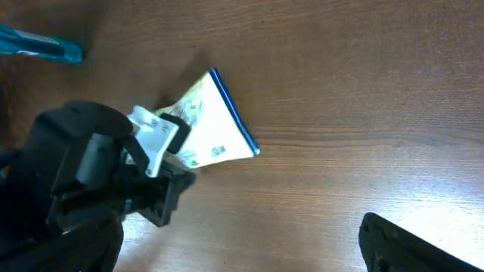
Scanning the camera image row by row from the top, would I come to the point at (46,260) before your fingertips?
no

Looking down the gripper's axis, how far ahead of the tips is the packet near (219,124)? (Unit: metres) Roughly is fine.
0.26 metres

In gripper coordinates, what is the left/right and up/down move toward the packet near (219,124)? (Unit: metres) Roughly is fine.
0.03 metres to the left, then 0.06 metres down

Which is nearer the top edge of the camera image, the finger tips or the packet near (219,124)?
the packet near (219,124)

